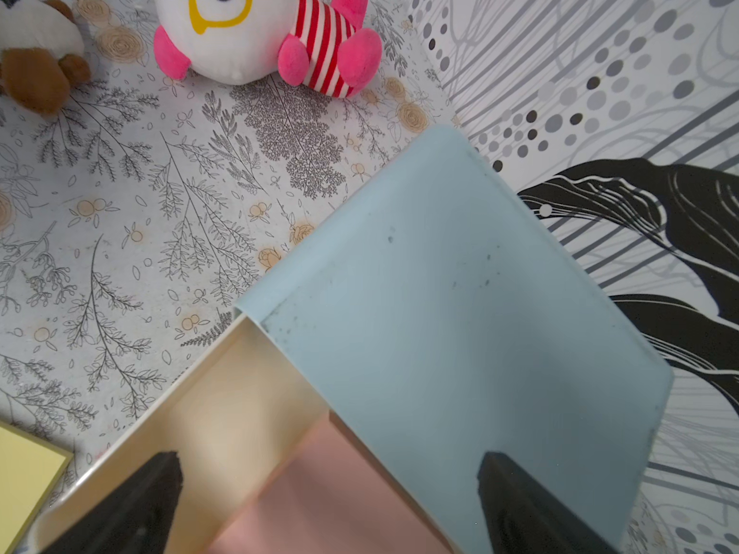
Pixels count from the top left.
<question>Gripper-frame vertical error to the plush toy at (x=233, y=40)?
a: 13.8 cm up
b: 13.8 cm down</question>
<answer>a</answer>
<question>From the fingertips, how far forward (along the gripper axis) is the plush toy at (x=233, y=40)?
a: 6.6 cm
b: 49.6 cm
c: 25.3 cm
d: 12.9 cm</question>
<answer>c</answer>
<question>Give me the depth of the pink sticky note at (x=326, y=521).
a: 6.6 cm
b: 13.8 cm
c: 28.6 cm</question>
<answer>b</answer>
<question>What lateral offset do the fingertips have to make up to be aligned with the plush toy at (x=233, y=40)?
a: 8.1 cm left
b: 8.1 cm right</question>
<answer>a</answer>
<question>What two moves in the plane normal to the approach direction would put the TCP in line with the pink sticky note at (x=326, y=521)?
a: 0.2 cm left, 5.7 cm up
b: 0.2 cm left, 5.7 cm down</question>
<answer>b</answer>
